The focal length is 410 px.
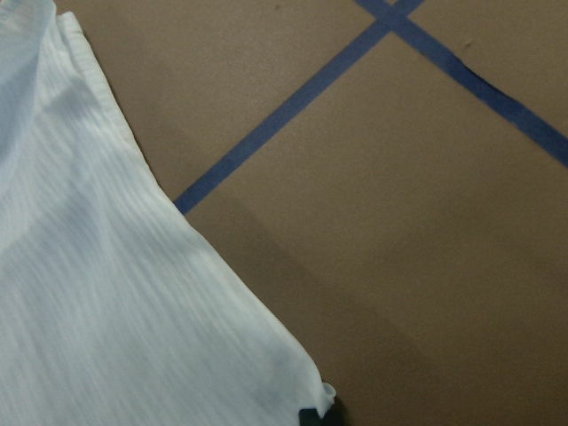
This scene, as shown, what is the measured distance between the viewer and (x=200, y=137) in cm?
21.2

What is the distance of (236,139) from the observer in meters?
0.206

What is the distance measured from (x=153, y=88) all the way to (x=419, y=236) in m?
0.161

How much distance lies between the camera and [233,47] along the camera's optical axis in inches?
8.74

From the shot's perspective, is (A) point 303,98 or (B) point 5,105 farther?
(B) point 5,105

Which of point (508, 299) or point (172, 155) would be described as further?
point (172, 155)

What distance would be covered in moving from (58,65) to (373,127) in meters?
0.180

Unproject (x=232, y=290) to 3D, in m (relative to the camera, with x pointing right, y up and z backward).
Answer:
(-0.023, -0.035, -0.181)

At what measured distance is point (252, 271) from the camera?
0.610ft

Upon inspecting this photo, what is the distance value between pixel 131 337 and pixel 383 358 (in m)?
0.111

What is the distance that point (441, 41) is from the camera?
0.193 metres

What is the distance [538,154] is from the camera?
0.557ft

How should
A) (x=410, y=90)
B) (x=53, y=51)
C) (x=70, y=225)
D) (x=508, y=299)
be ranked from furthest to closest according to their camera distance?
(x=53, y=51) > (x=70, y=225) > (x=410, y=90) > (x=508, y=299)

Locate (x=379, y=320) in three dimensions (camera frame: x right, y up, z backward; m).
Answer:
(0.038, -0.045, -0.168)

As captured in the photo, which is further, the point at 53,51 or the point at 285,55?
the point at 53,51

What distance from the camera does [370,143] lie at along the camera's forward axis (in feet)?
0.619

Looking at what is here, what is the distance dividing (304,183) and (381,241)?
0.145 ft

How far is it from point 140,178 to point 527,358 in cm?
18.3

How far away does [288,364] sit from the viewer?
168mm

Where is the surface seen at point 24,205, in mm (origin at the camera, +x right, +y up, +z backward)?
(-143, 3, -225)

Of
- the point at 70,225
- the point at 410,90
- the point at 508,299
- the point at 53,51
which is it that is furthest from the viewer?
the point at 53,51

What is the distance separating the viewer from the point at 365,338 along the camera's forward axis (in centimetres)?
16.7

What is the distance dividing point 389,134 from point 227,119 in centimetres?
8.1
